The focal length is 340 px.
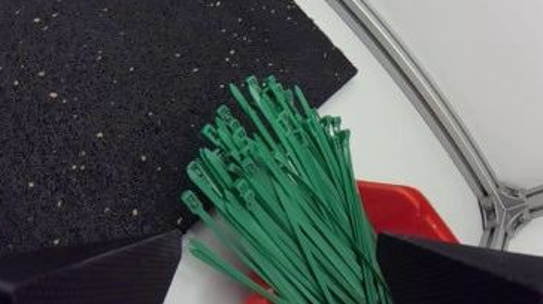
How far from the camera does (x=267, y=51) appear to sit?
1.244 feet

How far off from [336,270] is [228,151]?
13.3cm

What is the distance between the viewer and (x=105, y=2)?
302 millimetres

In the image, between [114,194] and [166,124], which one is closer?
[114,194]

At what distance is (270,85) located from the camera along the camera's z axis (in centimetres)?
24.6

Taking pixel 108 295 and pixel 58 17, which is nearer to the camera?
pixel 108 295

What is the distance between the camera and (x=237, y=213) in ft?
0.681

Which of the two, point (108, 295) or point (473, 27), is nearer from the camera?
point (108, 295)

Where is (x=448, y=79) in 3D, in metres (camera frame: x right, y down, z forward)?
(0.283, -0.117, 0.483)

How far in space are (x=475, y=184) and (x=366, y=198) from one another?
1.159ft

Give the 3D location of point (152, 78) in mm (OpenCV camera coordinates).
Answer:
(-112, -69, 302)

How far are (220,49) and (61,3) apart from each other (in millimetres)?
183

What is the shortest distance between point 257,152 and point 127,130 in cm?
12.8

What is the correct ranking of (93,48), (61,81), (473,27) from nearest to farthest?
(61,81) < (93,48) < (473,27)

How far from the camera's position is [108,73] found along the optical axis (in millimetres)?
281

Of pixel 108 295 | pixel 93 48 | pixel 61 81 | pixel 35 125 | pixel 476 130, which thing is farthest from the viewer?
pixel 476 130

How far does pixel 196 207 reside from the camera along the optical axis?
0.202 m

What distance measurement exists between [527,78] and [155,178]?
0.505 m

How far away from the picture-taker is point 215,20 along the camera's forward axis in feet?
1.183

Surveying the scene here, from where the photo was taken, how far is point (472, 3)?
1.277 feet

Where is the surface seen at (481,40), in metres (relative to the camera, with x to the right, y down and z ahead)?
(0.307, -0.165, 0.412)

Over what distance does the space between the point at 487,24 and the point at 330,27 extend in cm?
23.7

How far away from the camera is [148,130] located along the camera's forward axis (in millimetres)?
284
